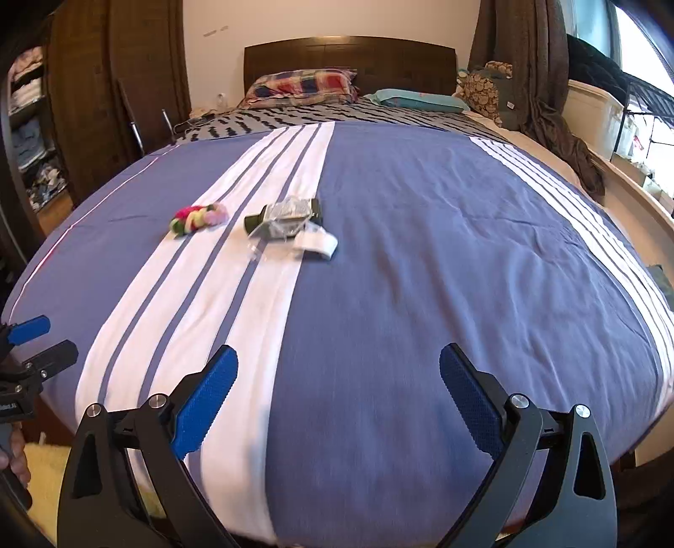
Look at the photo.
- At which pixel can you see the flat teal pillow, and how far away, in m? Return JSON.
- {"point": [415, 100], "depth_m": 1.132}
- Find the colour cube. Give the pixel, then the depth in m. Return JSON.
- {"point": null, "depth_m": null}
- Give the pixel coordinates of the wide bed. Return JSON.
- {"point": [421, 261]}
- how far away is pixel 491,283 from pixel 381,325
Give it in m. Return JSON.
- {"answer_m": 0.115}
